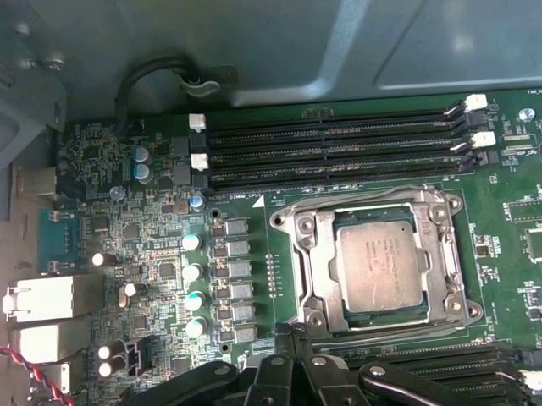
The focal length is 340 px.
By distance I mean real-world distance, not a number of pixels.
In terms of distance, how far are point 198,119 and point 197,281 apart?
7.9 cm

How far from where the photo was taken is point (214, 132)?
0.18m

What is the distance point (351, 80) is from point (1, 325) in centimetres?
18.9

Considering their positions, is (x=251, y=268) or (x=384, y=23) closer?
(x=384, y=23)

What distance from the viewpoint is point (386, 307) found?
0.526ft

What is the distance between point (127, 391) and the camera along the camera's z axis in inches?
6.15

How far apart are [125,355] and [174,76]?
0.13 meters

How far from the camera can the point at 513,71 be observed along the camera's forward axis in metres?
0.17

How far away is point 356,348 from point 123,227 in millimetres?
132

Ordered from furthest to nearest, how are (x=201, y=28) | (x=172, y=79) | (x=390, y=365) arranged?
1. (x=172, y=79)
2. (x=201, y=28)
3. (x=390, y=365)

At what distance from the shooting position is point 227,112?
182mm

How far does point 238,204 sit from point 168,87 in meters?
0.07

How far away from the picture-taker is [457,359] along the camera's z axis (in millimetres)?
161

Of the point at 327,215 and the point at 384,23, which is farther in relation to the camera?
the point at 327,215

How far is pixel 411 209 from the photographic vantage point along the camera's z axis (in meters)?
0.17

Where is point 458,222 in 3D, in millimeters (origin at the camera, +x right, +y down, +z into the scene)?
(99, 9, 176)

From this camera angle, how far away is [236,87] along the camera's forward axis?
0.17 m

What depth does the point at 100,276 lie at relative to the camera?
163 mm

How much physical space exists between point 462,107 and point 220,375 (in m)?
0.17

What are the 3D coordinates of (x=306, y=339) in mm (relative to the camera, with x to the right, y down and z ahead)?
(15, 54, 135)

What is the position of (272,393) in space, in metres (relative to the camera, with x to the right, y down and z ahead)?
(0.000, 0.049, 0.086)

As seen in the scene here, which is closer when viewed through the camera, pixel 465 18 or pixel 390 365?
pixel 390 365

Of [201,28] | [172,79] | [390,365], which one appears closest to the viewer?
[390,365]
